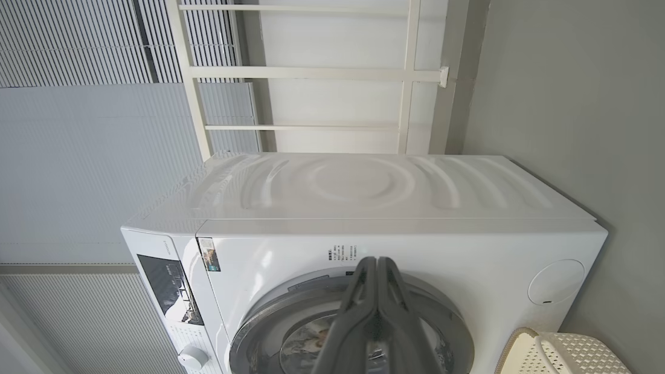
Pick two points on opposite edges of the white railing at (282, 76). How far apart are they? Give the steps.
Physical size ≈ 86.3 cm
Edges: (183, 80), (447, 72)
Size in pixels = sqrt((447 - 183)^2 + (80 - 72)^2) = 264 px
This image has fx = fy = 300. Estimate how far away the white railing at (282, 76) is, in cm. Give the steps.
Depth = focal length * physical size / size in pixels = 300 * 86.3 / 264 = 98.1 cm
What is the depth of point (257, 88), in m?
1.049
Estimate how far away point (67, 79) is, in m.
1.088
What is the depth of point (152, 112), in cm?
116.0
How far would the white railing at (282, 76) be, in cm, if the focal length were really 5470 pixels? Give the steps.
Depth = focal length * physical size / size in pixels = 5470 * 86.3 / 264 = 1788.1 cm
